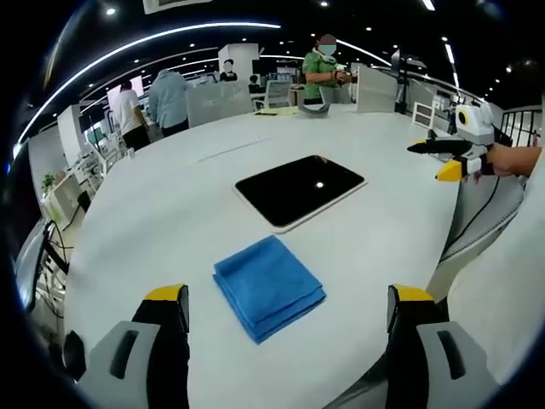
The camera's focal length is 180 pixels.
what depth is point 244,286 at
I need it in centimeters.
18.3 cm
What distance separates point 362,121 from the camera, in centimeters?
84.3 cm
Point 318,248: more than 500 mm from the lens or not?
no
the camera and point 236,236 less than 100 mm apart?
no
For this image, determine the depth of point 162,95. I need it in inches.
45.5 in
